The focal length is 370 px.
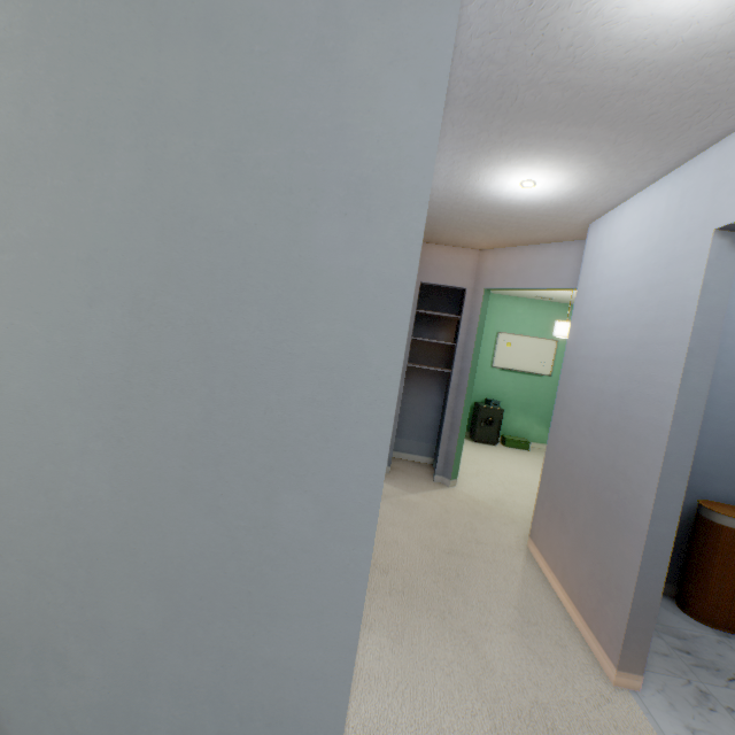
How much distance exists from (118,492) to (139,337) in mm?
405

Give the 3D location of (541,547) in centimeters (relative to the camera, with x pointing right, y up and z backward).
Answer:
(126, -130, -266)

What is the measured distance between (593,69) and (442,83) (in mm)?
937

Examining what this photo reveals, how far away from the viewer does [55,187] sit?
91 cm

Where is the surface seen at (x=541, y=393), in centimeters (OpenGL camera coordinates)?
(298, -44, -630)

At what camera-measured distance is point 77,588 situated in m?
0.98

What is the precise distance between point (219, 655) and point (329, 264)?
103cm

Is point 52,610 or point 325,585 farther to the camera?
point 52,610

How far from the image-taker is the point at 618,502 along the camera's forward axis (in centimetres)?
189

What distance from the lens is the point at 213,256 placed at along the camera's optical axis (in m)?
0.88

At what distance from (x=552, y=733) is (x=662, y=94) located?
8.22ft

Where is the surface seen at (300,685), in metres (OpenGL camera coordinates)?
(-0.17, -0.81, -0.94)

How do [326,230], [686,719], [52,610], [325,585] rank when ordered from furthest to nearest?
[686,719] > [52,610] > [325,585] > [326,230]

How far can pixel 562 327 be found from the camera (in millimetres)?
4676

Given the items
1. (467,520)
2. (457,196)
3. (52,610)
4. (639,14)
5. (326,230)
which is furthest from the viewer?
(467,520)

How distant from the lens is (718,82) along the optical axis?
1.29 m

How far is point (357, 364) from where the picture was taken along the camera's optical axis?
2.85 feet

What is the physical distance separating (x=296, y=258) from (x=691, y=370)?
1764mm

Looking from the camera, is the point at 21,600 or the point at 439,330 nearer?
the point at 21,600

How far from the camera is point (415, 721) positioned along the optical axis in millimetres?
1415

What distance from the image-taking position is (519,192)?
2.37 metres

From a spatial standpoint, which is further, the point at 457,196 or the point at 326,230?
the point at 457,196

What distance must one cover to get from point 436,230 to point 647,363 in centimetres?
212
